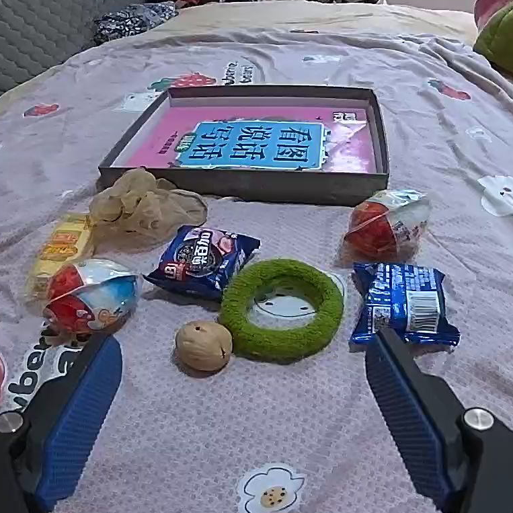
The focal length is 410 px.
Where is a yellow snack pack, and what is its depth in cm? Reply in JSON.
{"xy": [62, 253], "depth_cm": 31.8}
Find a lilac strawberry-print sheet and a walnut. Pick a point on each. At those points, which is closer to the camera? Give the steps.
Lilac strawberry-print sheet: pixel (485, 397), depth ≈ 19.7 cm
Walnut: pixel (202, 345), depth ≈ 22.5 cm
Depths: 19.7 < 22.5
Closer: lilac strawberry-print sheet
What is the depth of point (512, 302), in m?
0.25
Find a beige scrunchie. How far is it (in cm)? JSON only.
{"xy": [142, 202], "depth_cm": 33.1}
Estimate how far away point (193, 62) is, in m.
0.77
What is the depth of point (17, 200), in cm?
42.0
